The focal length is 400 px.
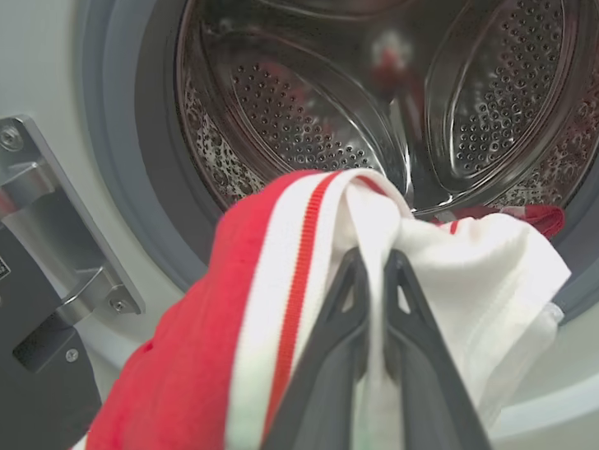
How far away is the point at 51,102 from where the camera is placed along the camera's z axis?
0.720 feet

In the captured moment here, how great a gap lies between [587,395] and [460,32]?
406 mm

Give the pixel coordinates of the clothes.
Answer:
[250, 316]

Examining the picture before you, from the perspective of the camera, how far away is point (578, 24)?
1.331 ft

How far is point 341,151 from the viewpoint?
57.8 cm

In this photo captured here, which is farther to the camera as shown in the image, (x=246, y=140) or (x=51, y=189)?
(x=246, y=140)

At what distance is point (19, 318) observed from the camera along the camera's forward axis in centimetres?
22.5

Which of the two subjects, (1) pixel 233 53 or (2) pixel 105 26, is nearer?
(2) pixel 105 26

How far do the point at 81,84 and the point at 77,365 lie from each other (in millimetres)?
153

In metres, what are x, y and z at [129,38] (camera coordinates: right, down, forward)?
(-0.075, -0.084, 0.196)

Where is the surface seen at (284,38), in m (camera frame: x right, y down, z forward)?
(-0.018, -0.230, 0.507)

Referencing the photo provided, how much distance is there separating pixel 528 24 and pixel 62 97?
467mm

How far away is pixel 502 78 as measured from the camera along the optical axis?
0.470 meters

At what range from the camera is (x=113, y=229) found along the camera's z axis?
0.261m

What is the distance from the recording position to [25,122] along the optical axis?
224 mm

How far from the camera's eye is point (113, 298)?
0.948 ft

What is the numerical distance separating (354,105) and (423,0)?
0.153m
